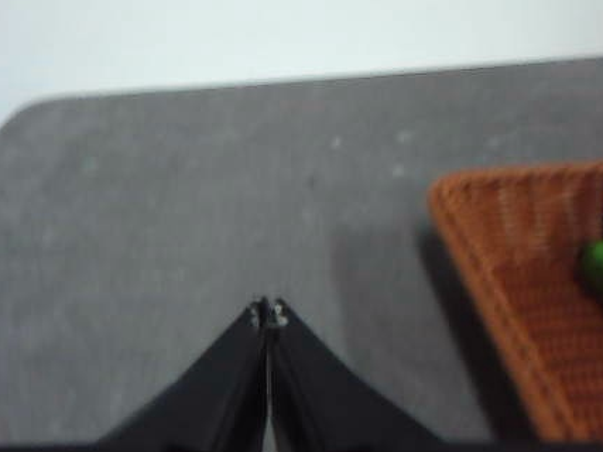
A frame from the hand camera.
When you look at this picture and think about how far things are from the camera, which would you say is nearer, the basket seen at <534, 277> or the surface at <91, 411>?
surface at <91, 411>
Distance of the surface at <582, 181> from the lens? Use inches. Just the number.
16.3
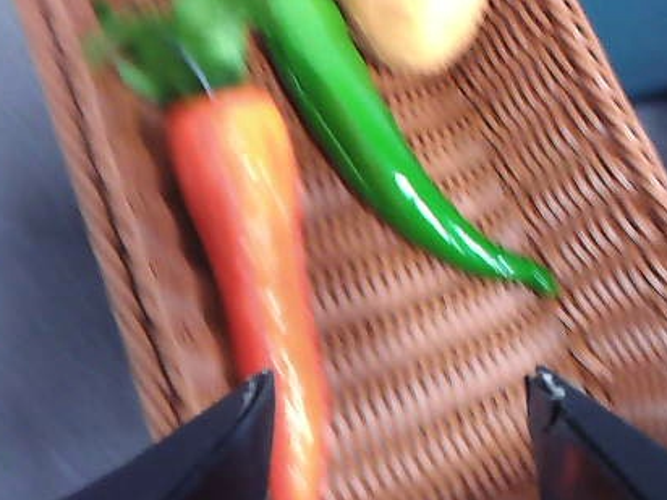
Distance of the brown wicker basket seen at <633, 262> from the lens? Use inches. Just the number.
10.6
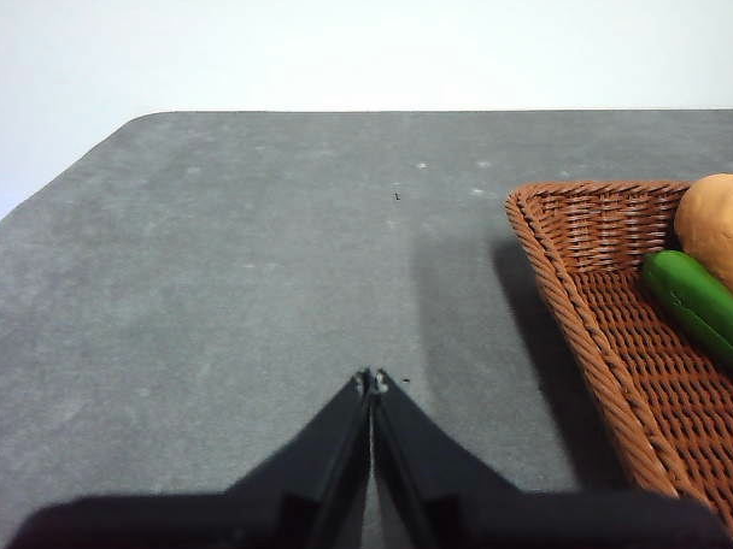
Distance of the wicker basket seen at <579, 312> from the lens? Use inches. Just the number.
9.8
